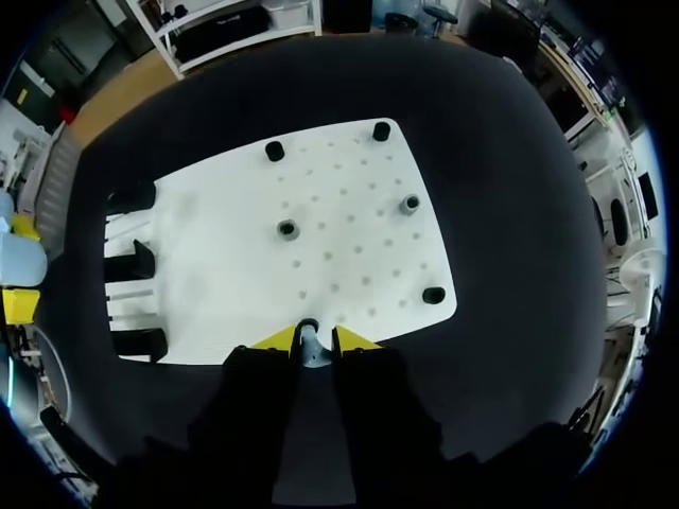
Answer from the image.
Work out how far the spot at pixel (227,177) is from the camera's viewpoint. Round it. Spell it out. Fifteen centimetres.
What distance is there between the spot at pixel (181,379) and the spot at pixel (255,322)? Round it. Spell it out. Nine centimetres.
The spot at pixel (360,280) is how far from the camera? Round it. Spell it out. Fourteen centimetres.
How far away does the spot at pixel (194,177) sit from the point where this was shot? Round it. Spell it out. Fifteen centimetres.
